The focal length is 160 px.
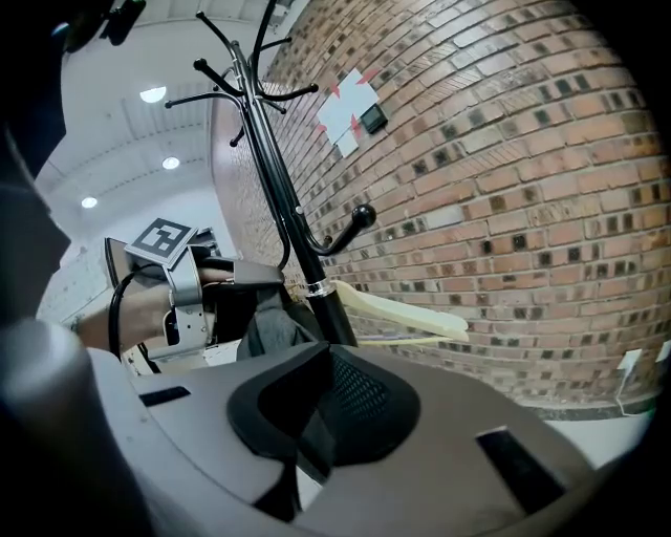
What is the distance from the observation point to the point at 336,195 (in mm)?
742

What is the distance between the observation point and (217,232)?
4.145 meters

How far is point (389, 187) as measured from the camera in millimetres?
534

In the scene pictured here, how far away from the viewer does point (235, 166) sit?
1.802m

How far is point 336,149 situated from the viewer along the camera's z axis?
62.2cm

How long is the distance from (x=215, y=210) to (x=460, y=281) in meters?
5.740

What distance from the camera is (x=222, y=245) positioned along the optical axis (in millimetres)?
4271

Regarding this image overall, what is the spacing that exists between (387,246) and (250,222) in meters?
2.151

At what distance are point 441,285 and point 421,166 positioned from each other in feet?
1.391

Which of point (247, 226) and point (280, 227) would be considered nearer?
point (280, 227)

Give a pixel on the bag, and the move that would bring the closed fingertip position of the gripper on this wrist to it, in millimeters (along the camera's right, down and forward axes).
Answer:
[266,325], offset (-75, 16, 70)

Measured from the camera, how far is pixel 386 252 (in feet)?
2.167

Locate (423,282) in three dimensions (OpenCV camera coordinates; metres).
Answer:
(0.349, 0.057, 0.582)

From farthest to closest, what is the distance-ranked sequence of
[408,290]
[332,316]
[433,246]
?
[408,290]
[433,246]
[332,316]

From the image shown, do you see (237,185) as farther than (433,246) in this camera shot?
Yes

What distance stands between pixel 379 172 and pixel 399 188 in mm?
105

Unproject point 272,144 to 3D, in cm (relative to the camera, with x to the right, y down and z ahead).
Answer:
(-9.7, -19.1, 19.7)

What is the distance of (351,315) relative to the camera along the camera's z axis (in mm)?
1042
